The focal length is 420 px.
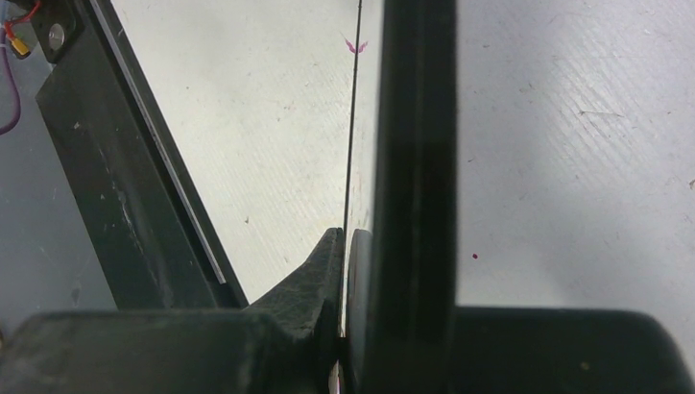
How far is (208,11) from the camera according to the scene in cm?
37.2

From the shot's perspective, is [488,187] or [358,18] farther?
[358,18]

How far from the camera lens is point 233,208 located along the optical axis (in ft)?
1.201

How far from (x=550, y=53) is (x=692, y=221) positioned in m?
0.119

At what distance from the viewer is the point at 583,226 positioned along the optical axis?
23.6cm

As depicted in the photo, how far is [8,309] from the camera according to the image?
571mm

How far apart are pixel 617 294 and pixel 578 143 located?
88 millimetres

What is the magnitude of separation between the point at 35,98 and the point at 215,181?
1.039 feet

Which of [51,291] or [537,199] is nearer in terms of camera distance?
[537,199]

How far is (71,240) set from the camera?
48.8cm

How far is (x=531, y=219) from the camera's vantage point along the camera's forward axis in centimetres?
24.9

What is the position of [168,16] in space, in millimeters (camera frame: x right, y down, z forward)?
(-171, -173, 398)

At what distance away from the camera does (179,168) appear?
0.398 m

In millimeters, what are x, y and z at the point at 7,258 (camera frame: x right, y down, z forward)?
(-457, 83, 566)

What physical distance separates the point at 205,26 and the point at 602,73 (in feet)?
1.049

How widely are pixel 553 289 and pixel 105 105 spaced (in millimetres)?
456

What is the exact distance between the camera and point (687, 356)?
21.5cm

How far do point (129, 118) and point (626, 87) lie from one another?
429 millimetres

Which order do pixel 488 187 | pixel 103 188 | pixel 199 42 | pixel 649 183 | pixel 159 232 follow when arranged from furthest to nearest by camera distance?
pixel 103 188, pixel 159 232, pixel 199 42, pixel 488 187, pixel 649 183

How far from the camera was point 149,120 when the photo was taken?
0.417 metres

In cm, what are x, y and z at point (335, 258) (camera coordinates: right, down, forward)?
(-0.3, 1.8, 12.2)

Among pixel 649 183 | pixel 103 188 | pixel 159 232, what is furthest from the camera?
pixel 103 188

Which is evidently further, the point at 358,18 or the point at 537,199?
the point at 358,18
